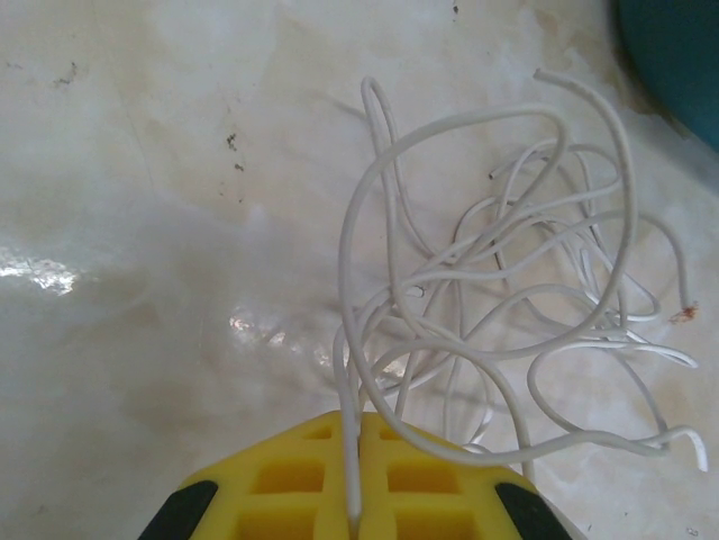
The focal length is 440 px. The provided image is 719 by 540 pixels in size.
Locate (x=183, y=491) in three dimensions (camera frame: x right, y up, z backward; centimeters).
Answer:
(-2.3, -3.0, -6.1)

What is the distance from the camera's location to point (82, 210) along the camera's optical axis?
0.087 m

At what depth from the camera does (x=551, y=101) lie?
14.0cm

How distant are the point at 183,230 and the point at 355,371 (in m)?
0.050

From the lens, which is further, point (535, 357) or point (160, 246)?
point (535, 357)

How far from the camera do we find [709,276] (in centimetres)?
16.7

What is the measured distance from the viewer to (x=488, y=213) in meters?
0.127

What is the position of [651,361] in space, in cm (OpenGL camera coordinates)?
(10.3, -3.0, -15.0)

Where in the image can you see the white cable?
[508, 295]

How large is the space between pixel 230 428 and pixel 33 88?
0.079 m

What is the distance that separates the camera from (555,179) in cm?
13.9

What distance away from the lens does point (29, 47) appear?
0.086 meters

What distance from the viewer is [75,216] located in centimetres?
8.7

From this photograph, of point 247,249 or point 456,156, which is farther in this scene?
point 456,156

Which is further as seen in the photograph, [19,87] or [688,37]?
[688,37]

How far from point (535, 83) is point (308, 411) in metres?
0.120

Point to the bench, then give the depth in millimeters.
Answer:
[39,273], 84 millimeters

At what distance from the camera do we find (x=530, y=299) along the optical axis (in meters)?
0.131

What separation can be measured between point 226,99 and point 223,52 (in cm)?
1.1
